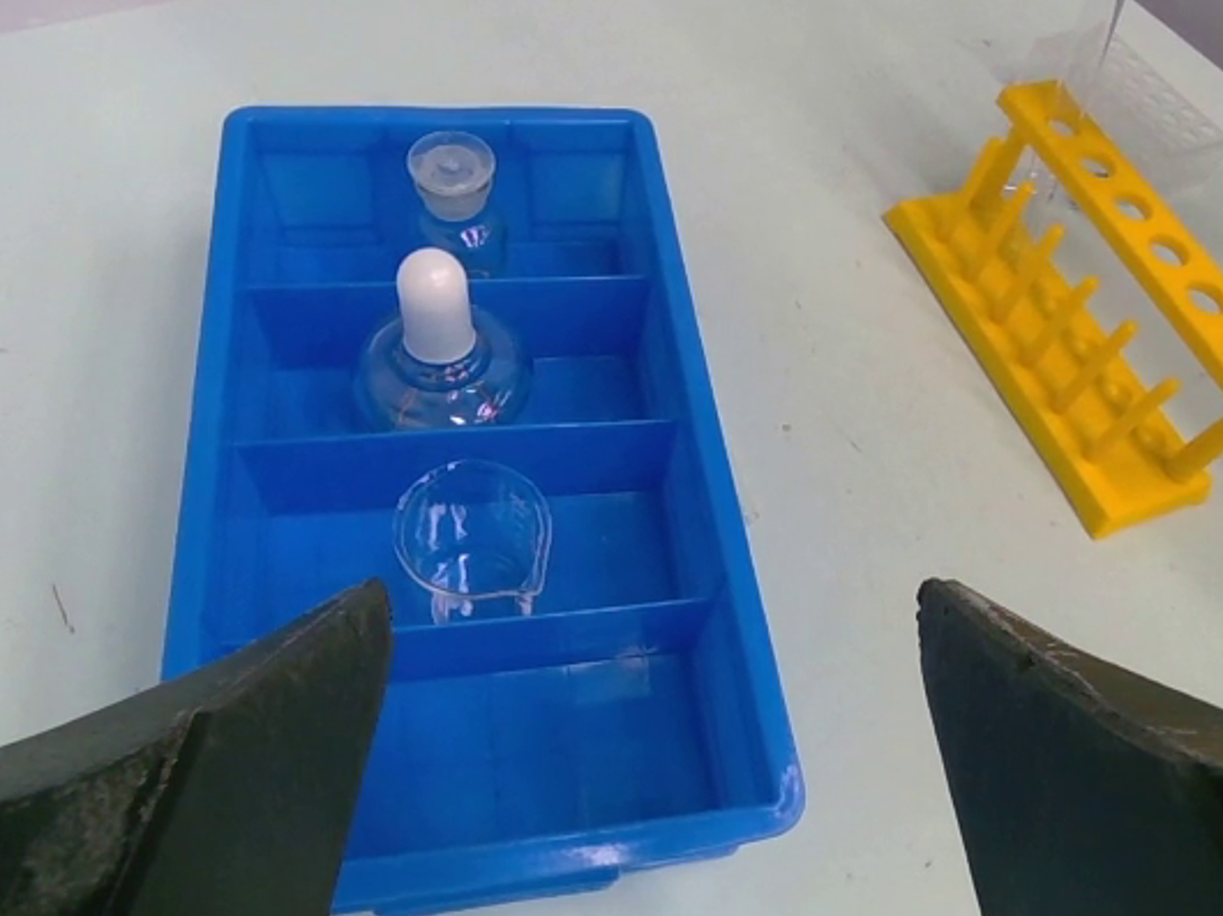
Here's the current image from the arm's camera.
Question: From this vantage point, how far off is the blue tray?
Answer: 36.5 cm.

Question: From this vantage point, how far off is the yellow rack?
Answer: 47.2 cm.

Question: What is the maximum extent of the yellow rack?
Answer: 20.8 cm.

